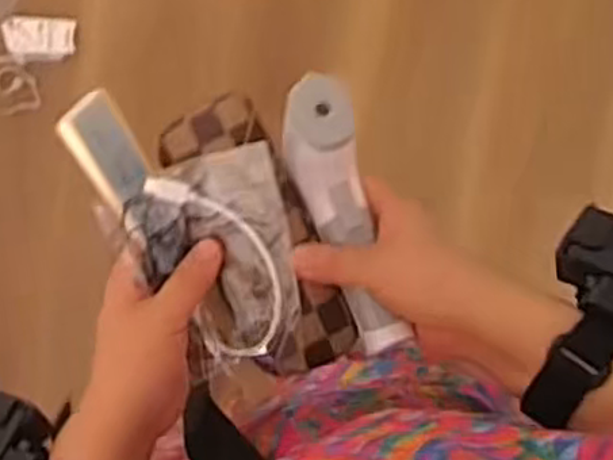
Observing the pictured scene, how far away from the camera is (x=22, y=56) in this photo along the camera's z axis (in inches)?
52.82

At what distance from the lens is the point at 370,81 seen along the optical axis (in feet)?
4.815

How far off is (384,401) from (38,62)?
3.181 feet

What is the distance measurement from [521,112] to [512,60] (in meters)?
0.083

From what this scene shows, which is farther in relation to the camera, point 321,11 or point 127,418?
point 321,11

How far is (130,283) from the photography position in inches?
18.91

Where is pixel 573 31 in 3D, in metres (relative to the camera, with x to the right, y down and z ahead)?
(0.411, -0.306, 1.504)

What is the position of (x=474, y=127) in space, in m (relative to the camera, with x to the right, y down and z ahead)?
(0.259, -0.158, 1.492)

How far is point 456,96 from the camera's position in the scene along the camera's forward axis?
1486 millimetres

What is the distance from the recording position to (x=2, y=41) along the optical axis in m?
1.340

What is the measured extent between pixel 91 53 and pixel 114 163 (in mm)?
930

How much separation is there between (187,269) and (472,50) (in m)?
1.085

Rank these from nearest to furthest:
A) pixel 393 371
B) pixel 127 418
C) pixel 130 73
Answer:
pixel 127 418 → pixel 393 371 → pixel 130 73

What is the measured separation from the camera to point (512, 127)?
149.8cm

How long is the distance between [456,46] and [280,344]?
107.3 centimetres

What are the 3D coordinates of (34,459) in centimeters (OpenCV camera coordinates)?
(-13.3, 11.2, 44.5)

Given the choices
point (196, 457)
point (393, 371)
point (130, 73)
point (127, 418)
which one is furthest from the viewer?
point (130, 73)

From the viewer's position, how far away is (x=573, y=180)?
150.4 centimetres

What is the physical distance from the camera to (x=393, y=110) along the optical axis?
147.9 centimetres

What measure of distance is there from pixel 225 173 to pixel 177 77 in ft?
3.046

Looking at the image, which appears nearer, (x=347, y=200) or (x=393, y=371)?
(x=347, y=200)

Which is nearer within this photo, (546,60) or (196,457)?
(196,457)

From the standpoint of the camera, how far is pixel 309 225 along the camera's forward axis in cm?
50.7
